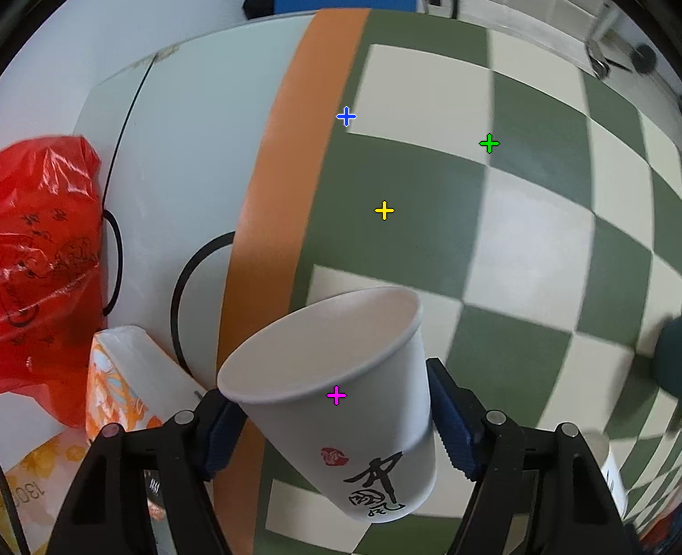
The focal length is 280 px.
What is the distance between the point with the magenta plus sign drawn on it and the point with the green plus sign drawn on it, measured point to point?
15.4 cm
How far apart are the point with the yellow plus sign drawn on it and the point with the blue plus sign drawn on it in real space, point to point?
6.3 cm
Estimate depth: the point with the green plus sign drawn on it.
13.1 cm
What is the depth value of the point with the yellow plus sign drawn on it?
14.4 cm
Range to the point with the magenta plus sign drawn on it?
6.7 cm
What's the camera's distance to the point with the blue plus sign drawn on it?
14.5 cm
